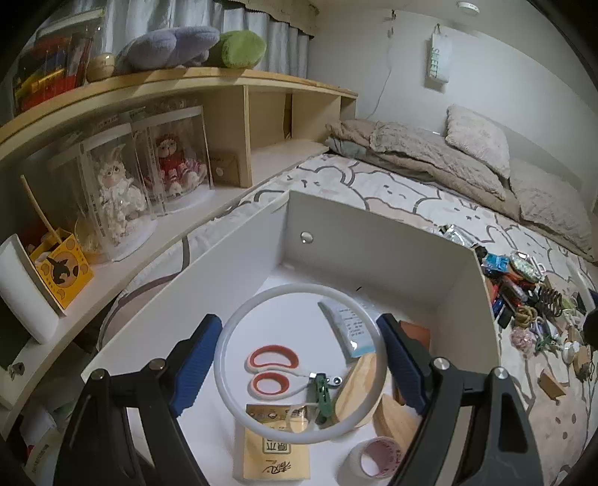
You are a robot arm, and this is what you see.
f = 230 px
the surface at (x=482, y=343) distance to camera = 14.5 cm
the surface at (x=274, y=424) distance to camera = 15.3 cm
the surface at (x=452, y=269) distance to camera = 25.1 cm
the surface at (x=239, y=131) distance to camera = 43.7 cm
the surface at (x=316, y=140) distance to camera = 102.6 cm
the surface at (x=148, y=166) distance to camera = 35.4 cm
